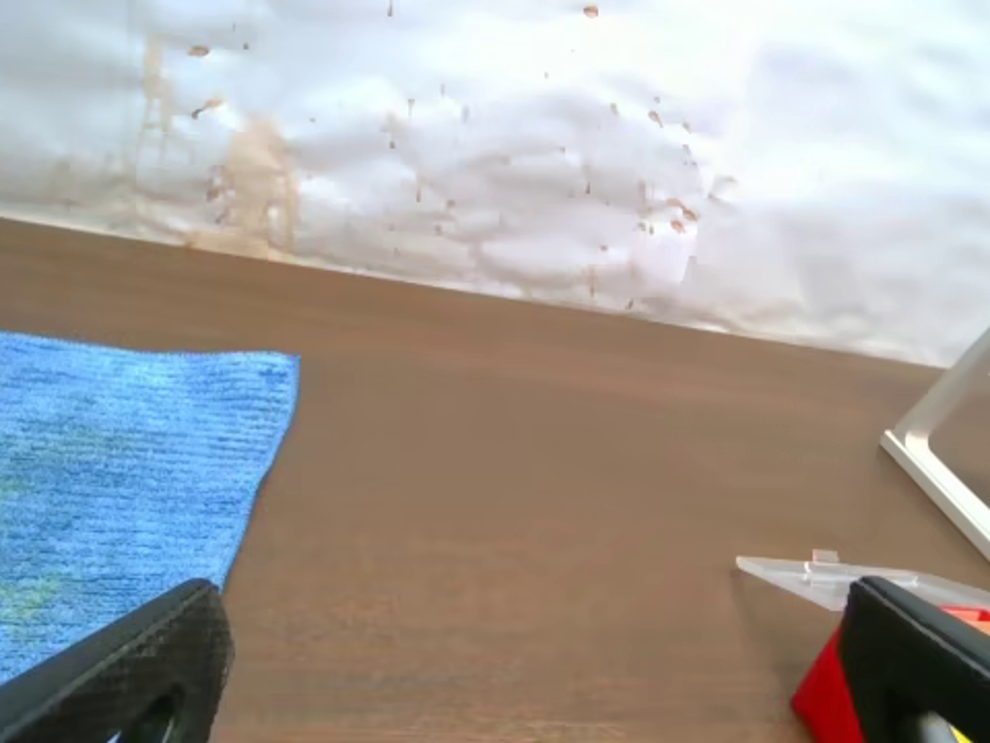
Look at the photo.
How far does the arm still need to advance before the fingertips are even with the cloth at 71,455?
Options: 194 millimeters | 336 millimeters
194 millimeters
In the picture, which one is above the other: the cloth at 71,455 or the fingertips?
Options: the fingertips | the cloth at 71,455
the cloth at 71,455
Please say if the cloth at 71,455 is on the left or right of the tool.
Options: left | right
left
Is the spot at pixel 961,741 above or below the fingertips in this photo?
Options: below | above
below
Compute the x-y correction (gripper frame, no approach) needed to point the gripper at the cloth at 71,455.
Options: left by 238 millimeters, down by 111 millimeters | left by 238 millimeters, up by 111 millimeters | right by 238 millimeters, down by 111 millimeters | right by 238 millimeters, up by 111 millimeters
left by 238 millimeters, down by 111 millimeters
